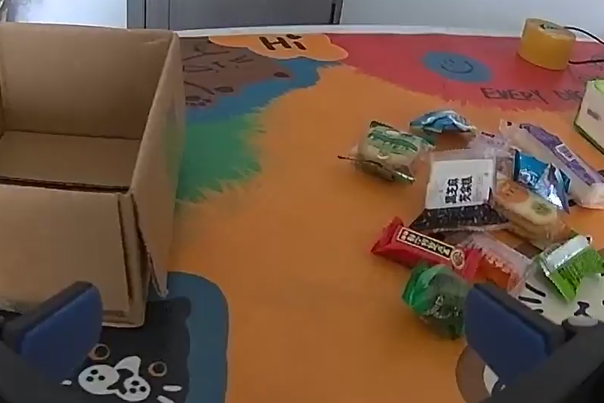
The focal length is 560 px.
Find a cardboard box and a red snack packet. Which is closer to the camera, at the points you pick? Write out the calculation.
Cardboard box: at (47, 206), depth ≈ 24.0 cm
Red snack packet: at (405, 246), depth ≈ 36.0 cm
Comparison: 24.0 < 36.0
Closer: cardboard box
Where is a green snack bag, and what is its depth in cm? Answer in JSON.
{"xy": [435, 294], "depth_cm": 30.2}
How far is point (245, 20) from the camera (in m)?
2.166
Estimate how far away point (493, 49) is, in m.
0.753
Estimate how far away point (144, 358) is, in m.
0.284
